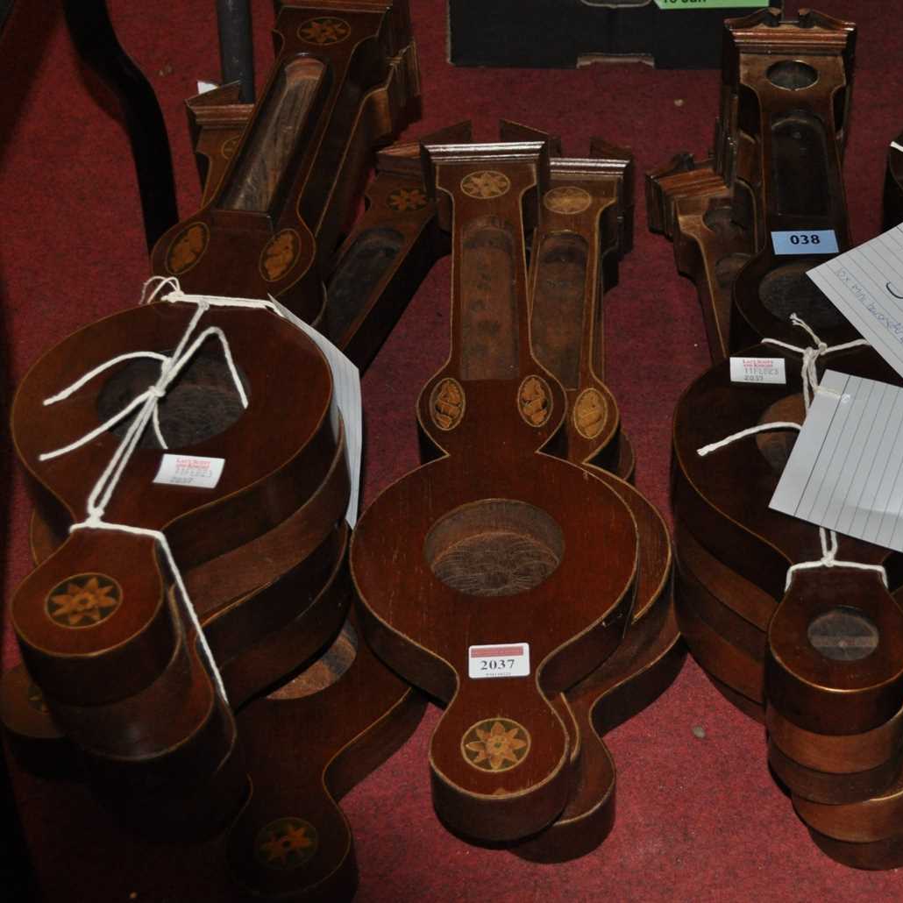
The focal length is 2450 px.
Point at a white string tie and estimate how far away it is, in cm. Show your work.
Position in the image: (150, 418)
Edges: (170, 280), (225, 702)
Size in pixels = √((225 − 170)² + (702 − 280)²) = 426 px
Physical size ≈ 32.0 cm
Depth = focal length × physical size ÷ size in pixels = 2450 × 32.0 ÷ 426 = 184.0 cm
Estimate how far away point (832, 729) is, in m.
1.804
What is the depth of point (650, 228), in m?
2.472
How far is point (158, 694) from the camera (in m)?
1.760
